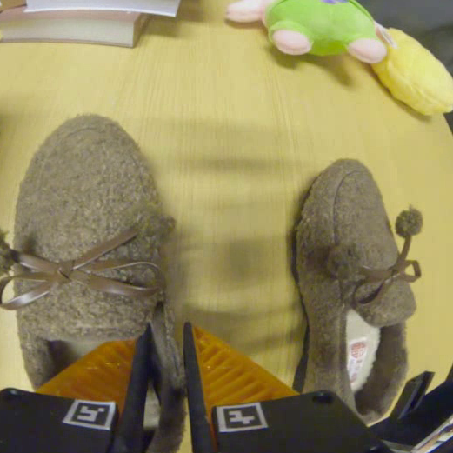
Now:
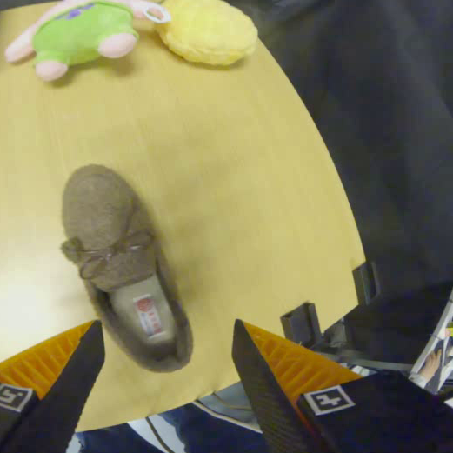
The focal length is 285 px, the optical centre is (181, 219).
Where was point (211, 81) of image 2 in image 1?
[410, 124]
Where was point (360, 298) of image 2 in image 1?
[448, 377]
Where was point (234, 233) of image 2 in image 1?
[417, 286]
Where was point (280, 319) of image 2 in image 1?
[408, 385]
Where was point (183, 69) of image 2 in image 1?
[388, 102]
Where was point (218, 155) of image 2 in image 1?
[418, 200]
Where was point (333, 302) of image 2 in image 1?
[439, 376]
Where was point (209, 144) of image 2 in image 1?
[412, 186]
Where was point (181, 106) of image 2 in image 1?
[393, 138]
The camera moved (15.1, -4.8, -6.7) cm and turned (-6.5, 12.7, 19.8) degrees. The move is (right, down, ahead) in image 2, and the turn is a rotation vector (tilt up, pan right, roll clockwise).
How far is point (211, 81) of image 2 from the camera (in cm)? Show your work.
Same point in image 1: (410, 124)
Lens distortion: too large to triangulate
Depth ≈ 41.3 cm
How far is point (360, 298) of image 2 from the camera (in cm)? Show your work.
Same point in image 1: (448, 377)
Lens distortion: too large to triangulate
Depth ≈ 40.6 cm
